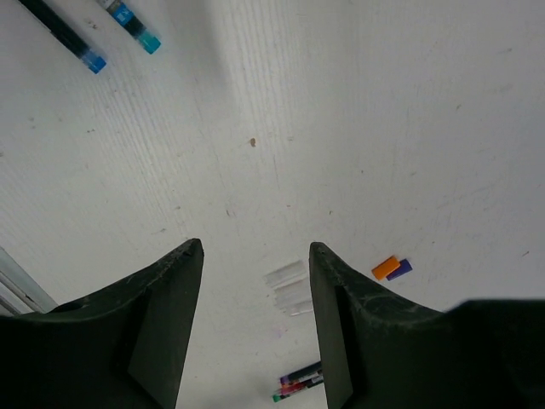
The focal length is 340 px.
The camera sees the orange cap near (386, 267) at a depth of three hundred seventy-three millimetres.
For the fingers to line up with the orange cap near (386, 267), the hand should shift one hundred thirty-nine millimetres to the right.
